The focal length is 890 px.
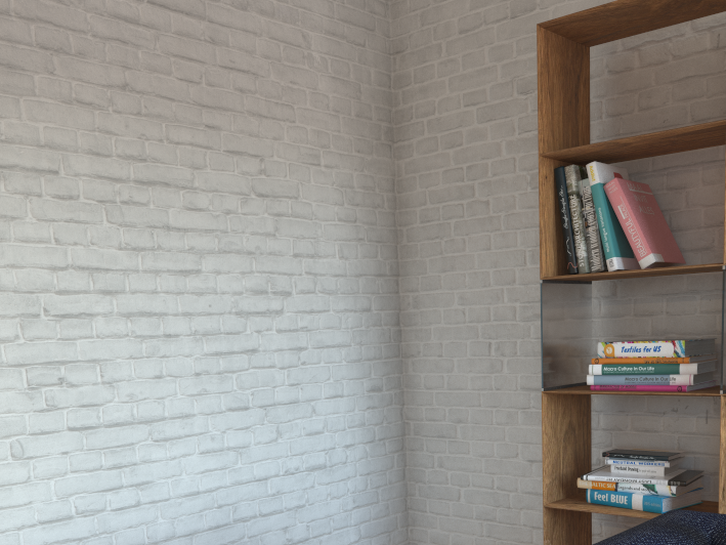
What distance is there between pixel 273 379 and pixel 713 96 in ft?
6.27

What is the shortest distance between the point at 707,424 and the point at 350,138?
6.27 ft

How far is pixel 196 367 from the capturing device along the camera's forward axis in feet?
11.0

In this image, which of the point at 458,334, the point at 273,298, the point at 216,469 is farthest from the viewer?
the point at 458,334

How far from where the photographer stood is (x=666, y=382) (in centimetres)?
299

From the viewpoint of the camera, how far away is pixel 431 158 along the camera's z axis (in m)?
4.13

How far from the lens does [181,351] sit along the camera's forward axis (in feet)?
10.8

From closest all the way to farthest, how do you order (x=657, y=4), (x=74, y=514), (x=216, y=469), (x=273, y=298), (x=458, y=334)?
(x=74, y=514), (x=657, y=4), (x=216, y=469), (x=273, y=298), (x=458, y=334)

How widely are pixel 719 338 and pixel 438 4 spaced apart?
1.88 m

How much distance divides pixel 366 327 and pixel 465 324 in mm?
443

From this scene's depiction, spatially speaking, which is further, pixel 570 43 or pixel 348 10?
pixel 348 10

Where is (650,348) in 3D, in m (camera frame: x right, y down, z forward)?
(0.98, 0.25, 3.03)

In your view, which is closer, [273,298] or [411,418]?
[273,298]

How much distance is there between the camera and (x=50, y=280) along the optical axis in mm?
2961

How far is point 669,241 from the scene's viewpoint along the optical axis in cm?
323

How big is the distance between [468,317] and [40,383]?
6.07ft

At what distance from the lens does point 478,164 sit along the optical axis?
3957 millimetres

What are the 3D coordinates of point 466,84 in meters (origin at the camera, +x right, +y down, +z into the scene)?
(0.44, -0.77, 4.01)

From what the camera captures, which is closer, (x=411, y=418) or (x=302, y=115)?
(x=302, y=115)

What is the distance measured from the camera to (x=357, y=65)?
13.5 feet

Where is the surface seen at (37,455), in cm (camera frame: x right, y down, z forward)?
(-105, 58, 285)

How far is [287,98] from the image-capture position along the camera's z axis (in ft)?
12.5

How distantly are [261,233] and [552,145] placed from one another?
1.15m
